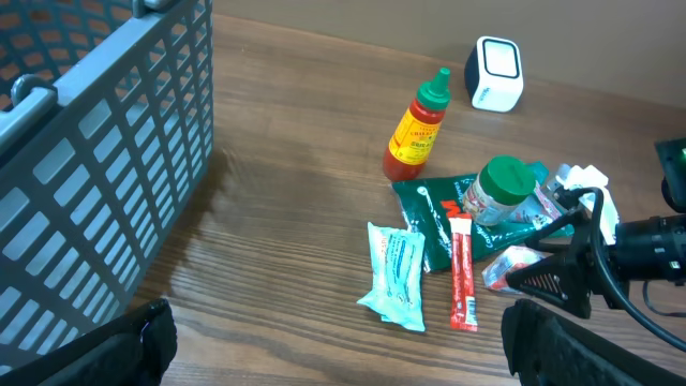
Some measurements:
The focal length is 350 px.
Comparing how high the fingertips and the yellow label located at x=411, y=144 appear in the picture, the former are lower.
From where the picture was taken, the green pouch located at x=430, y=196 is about 505 mm away.
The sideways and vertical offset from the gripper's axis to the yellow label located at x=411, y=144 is 89 mm to the right and 74 mm down.
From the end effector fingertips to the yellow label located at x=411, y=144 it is 397 mm.
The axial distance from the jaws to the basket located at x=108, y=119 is 145 mm.
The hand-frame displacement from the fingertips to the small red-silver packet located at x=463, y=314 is 143 mm to the right, 240 mm down and 239 mm forward.
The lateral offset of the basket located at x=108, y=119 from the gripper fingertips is 148 mm to the left.
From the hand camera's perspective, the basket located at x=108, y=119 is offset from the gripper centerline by 19 mm up.
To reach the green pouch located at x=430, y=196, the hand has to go right.
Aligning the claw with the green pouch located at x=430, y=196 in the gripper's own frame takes 124 mm to the right and 154 mm down.
